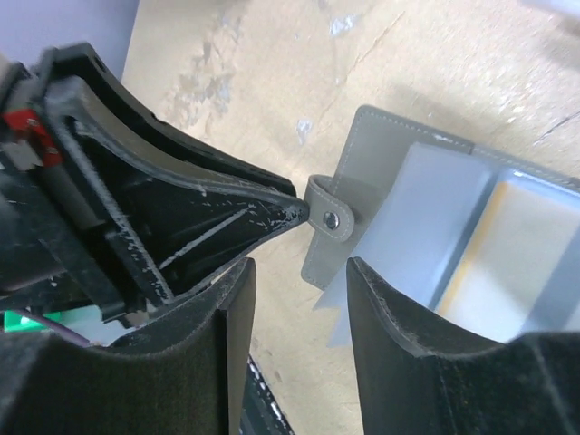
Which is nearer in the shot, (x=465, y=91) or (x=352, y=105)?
(x=465, y=91)

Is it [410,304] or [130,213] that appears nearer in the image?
[410,304]

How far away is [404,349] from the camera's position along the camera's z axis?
63 mm

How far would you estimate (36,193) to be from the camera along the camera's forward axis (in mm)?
131

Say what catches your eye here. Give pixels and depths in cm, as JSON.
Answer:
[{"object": "pocket", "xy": [538, 245], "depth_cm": 15.6}]

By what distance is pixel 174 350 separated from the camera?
6.3cm

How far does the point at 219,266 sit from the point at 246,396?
0.191m

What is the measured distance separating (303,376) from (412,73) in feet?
0.698

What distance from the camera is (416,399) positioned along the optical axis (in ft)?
0.181

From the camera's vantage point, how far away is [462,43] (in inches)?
7.35

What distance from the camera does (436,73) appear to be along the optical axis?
7.78 inches

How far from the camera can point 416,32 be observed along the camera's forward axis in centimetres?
20.5

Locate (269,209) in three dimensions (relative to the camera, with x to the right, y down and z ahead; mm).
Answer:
(-10, -4, 189)

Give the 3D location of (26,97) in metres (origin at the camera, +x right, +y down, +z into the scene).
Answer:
(-0.084, -0.038, 0.128)

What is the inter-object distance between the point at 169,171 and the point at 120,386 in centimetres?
11.4

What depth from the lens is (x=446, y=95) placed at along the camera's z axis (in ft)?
0.636

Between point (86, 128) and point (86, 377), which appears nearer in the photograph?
point (86, 377)

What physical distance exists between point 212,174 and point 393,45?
0.414 ft
